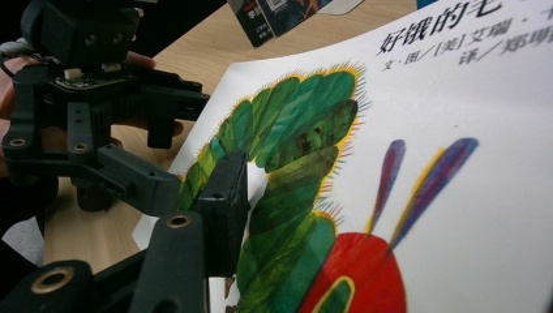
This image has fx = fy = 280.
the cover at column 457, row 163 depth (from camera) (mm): 65
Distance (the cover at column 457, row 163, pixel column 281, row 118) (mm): 63
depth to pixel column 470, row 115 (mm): 68
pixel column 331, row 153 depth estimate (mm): 87
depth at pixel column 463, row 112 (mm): 69
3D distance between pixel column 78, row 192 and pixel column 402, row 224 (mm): 250
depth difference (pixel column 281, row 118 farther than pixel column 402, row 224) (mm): 46
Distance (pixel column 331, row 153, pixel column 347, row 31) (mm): 210
